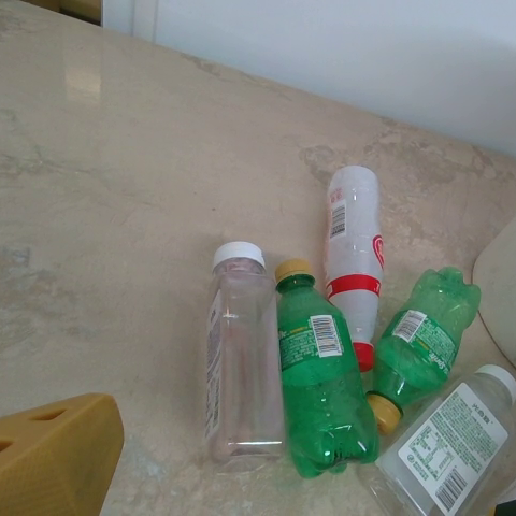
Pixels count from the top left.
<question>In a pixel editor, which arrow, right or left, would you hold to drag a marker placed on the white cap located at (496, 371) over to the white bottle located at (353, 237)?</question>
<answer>Left.</answer>
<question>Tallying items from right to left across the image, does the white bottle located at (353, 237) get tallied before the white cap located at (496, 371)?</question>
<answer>No.</answer>
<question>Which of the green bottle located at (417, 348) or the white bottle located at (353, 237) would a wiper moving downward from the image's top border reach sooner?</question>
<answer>The white bottle.</answer>
